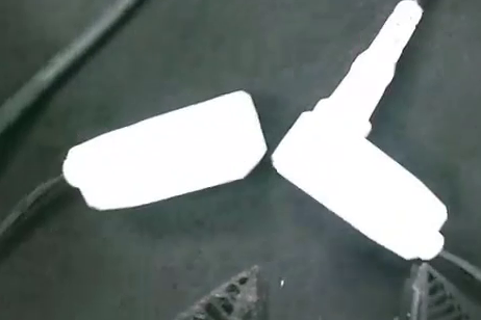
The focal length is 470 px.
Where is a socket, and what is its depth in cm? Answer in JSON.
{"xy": [165, 162], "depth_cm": 12.5}
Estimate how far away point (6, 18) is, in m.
0.14
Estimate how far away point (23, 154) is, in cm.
15.2
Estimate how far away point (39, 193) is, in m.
0.15
